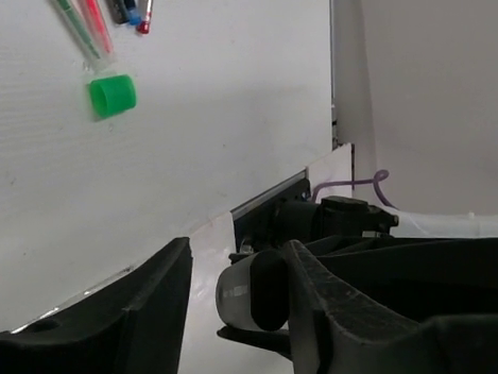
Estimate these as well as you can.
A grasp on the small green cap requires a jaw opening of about 0.033 m.
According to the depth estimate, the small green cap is 0.298 m from the camera.
